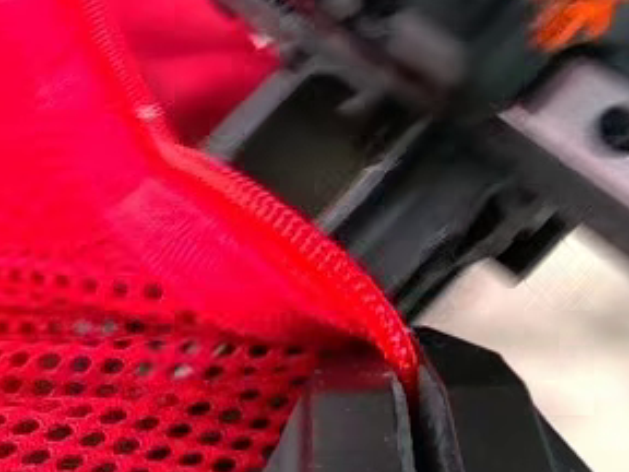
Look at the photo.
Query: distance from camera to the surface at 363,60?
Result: About 9.9 cm
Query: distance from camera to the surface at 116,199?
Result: About 11.7 cm
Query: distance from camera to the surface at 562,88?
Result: About 9.1 cm
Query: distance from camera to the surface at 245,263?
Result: About 10.0 cm
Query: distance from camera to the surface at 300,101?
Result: About 11.3 cm
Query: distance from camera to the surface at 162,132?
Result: About 11.0 cm
